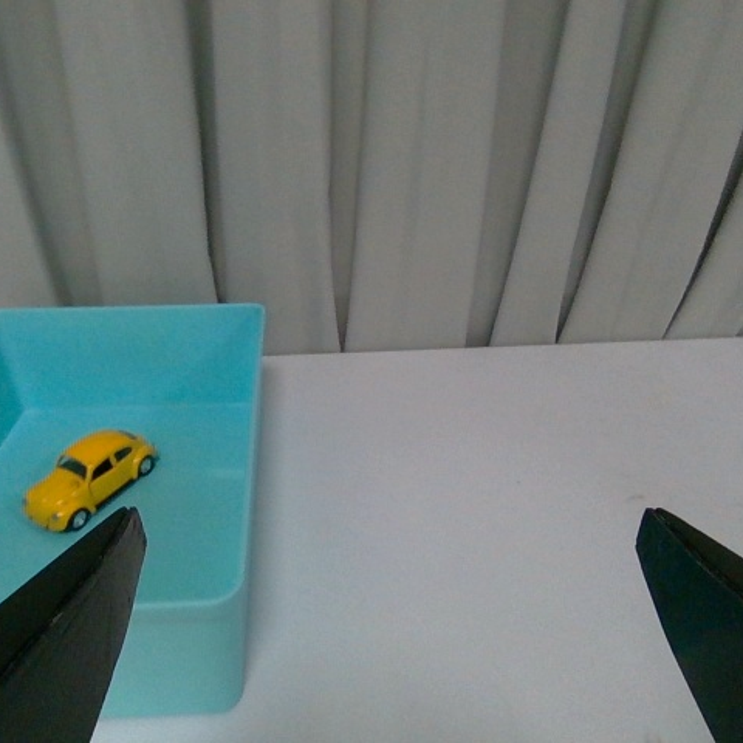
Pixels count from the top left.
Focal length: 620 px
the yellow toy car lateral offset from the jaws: 16.6 cm left
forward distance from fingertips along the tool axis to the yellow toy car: 27.8 cm
